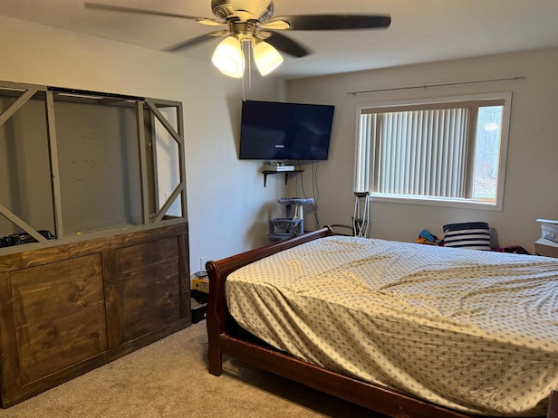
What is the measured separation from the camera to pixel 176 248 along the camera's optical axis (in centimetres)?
315

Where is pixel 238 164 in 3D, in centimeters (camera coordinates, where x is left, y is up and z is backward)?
(44, 49, -433)

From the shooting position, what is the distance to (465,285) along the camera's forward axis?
2.22m

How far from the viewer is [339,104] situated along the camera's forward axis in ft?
15.1

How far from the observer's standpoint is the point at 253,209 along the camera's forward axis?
463cm

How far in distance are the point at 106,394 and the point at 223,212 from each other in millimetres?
2158

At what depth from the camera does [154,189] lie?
348cm

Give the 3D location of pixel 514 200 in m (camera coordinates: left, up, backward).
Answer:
(-2.21, 0.08, -3.72)

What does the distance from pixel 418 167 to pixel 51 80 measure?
11.4ft

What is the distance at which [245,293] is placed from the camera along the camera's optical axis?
234cm

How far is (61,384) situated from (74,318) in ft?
1.33

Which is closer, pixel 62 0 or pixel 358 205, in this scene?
pixel 62 0

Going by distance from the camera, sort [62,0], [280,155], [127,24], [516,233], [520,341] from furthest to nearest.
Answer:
[280,155], [516,233], [127,24], [62,0], [520,341]

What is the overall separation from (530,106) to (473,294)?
237cm

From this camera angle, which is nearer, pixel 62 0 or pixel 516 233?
pixel 62 0

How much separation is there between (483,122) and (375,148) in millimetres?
1125

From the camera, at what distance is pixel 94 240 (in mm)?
2586

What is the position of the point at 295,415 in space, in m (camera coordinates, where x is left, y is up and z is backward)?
(-0.09, -1.14, -2.18)

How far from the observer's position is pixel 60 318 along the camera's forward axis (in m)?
2.45

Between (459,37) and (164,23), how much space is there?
2.17m

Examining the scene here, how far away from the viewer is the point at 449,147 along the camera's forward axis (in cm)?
409

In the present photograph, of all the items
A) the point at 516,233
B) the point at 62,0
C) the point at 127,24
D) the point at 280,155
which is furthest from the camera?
the point at 280,155
